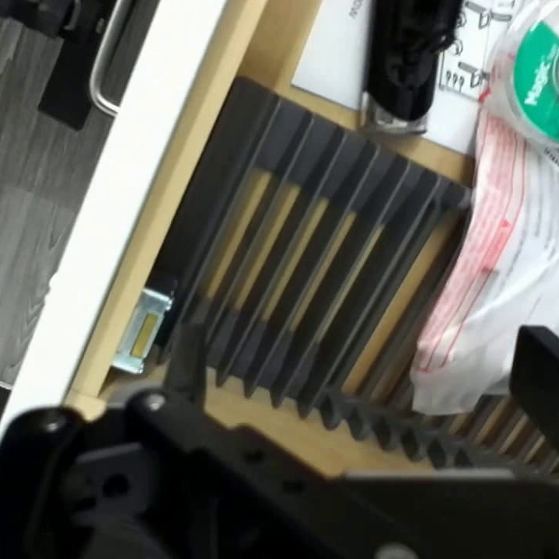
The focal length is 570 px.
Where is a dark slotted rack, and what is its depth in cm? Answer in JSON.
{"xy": [312, 212], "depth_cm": 29.7}
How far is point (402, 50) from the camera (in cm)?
27.5
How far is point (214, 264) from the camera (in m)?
0.302
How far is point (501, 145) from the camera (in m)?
0.283
